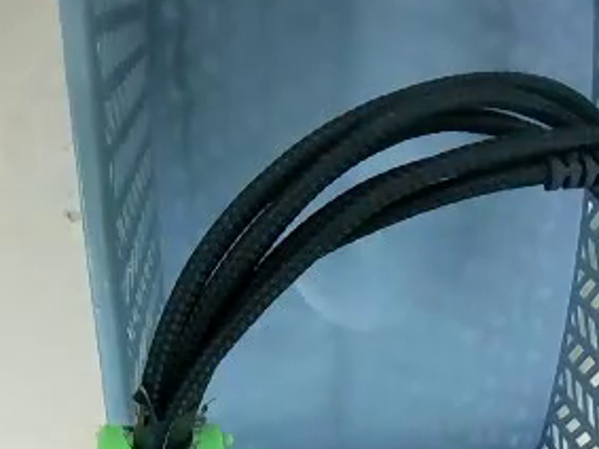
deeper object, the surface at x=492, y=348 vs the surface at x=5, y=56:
The surface at x=492, y=348.
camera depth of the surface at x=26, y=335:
13.7 inches.
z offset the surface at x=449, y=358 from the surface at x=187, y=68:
2.6 inches.
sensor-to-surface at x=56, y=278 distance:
13.4 inches.
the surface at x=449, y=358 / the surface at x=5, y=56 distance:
10.0 inches.
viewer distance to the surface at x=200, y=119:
12.6 inches.
